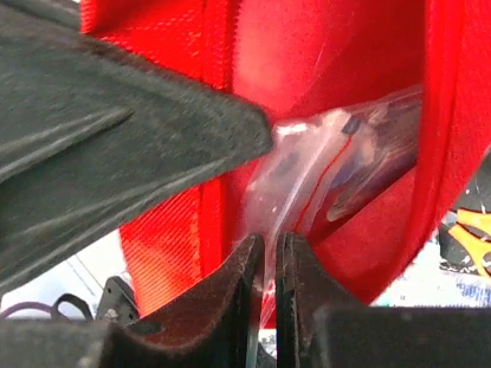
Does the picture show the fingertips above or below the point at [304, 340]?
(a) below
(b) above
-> (b) above
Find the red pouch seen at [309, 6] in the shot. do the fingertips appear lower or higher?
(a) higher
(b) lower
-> (b) lower
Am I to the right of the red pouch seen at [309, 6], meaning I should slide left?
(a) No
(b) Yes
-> (a) No
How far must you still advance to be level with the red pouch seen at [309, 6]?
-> 1.2 centimetres
